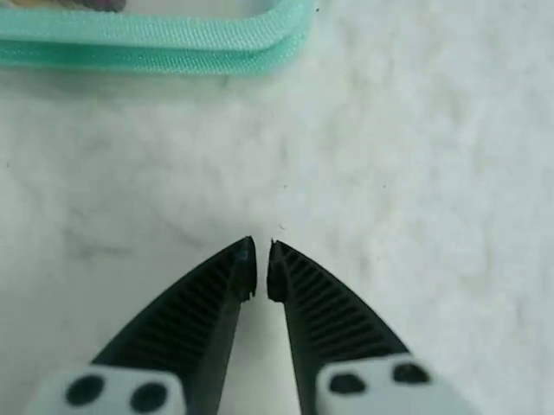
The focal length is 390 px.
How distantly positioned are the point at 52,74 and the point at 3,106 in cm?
2.5

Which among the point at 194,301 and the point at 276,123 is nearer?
the point at 194,301

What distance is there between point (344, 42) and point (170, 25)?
77 mm

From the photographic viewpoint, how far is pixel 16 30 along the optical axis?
137mm

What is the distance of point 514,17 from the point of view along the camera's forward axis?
17.7 centimetres

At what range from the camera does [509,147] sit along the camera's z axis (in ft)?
0.572

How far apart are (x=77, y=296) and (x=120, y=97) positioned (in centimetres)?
8.5

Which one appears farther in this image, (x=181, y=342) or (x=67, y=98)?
(x=67, y=98)

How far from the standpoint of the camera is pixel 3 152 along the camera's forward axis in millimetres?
167

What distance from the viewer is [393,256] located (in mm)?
168

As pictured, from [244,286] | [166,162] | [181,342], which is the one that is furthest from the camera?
[166,162]

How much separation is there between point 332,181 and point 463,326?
8.4cm

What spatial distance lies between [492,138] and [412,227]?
54mm

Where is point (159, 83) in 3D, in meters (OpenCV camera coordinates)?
(-0.055, -0.054, 0.170)

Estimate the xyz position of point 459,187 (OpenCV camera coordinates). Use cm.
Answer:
(7.6, -0.9, 17.3)

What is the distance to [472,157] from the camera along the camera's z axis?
6.84 inches

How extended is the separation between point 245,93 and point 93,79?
66 mm

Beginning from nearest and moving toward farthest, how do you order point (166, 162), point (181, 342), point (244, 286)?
point (181, 342) → point (244, 286) → point (166, 162)

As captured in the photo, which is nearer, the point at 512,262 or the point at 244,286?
the point at 244,286

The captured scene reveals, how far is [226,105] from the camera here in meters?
0.169

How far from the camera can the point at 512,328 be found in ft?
0.559

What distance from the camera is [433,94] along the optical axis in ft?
0.577

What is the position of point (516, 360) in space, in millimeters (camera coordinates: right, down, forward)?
(100, 66, 169)
